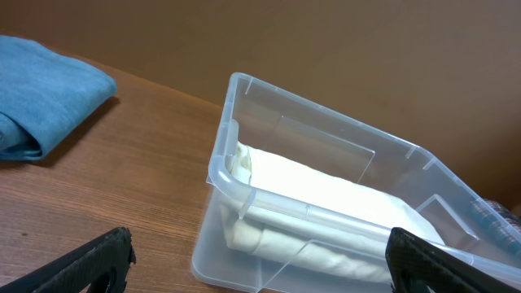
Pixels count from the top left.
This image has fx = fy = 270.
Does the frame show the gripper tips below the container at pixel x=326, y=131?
yes
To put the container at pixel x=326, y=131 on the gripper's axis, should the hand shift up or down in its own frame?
down
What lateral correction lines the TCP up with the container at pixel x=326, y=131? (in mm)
right 110
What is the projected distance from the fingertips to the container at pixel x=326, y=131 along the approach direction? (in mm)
347
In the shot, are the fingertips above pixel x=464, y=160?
no
